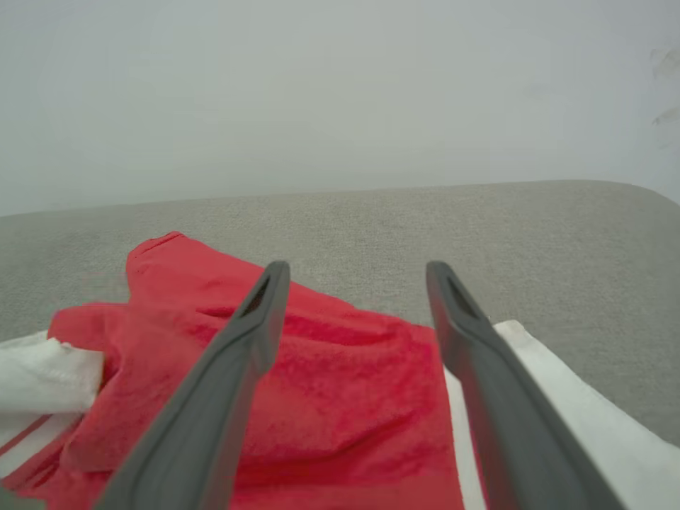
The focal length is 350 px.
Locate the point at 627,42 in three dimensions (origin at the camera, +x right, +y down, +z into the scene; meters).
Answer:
(0.398, -0.294, 0.444)

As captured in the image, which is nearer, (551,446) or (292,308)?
(551,446)

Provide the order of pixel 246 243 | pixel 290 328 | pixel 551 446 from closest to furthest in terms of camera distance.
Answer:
1. pixel 551 446
2. pixel 290 328
3. pixel 246 243

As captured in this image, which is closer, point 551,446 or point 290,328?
point 551,446

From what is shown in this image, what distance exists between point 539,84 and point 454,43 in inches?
5.54

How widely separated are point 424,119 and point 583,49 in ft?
0.765

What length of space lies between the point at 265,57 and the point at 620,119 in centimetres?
54.4

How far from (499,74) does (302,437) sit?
52.8 cm

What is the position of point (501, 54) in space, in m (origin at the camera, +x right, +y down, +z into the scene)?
(0.225, -0.281, 0.469)

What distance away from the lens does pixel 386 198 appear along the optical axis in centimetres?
41.7

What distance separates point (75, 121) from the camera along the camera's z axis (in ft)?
1.924

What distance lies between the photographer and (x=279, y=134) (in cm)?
56.5

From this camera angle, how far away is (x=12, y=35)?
51.1 centimetres

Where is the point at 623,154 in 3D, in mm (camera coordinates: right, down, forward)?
(461, -163, 533)

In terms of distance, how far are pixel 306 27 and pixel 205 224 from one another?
307 millimetres

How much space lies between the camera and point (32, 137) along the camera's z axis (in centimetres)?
61.2

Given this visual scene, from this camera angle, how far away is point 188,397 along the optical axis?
67mm

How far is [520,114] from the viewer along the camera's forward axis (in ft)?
1.683

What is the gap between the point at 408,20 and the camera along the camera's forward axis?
456mm

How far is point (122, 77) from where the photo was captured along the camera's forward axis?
21.08 inches

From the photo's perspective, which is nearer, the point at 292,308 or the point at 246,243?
the point at 292,308

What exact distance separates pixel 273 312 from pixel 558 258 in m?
0.290

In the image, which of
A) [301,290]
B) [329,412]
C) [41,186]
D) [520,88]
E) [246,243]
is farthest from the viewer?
[41,186]
